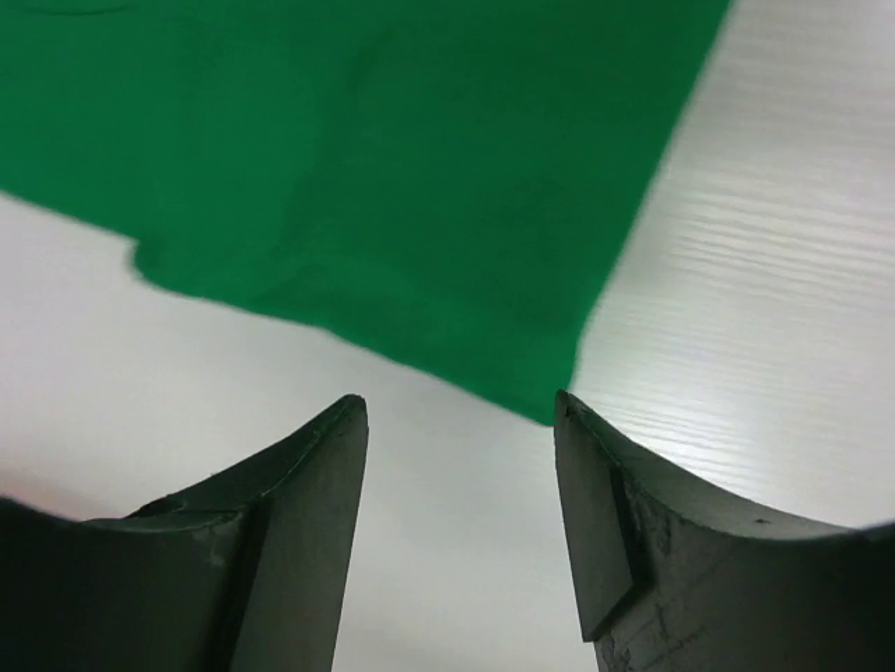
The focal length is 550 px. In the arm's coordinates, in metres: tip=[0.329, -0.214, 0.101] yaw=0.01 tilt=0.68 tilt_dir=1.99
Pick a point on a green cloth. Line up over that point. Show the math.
Green cloth: at (411, 178)
Going straight down, the gripper lands at: (519, 336)
Gap right in the picture ≈ -0.044 m
Gap up in the picture ≈ 0.062 m
Picture right, in the arm's axes = (cos(yaw), sin(yaw)) = (cos(0.01), sin(0.01)) = (1.000, 0.010)
Picture up, in the arm's axes = (-sin(yaw), cos(yaw)) = (-0.010, 1.000)
Move = gap right × picture right + gap up × picture up = -0.044 × (1.000, 0.010) + 0.062 × (-0.010, 1.000) = (-0.045, 0.062) m
New position = tip + move = (0.329, -0.214) + (-0.045, 0.062) = (0.284, -0.152) m
Distance to move = √((-0.045)² + 0.062²) = 0.077 m
Lined up to begin with (within 0.02 m)? 0.077 ≥ 0.02, so no
